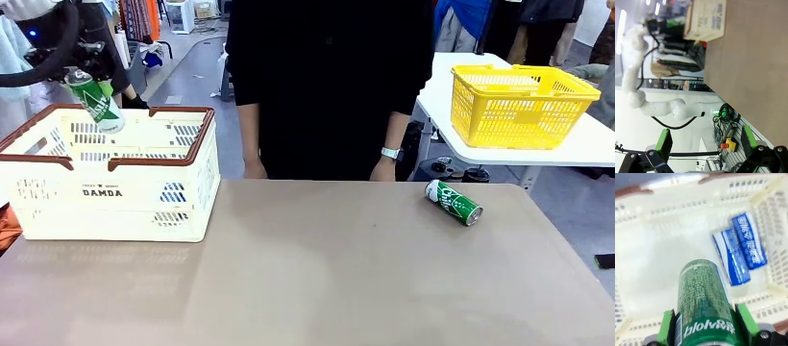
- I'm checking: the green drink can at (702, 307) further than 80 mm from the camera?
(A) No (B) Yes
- B
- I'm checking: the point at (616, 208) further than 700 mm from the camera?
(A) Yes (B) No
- B
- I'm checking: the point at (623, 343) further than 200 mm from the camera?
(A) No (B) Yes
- B
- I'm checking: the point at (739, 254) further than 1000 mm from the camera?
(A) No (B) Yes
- A
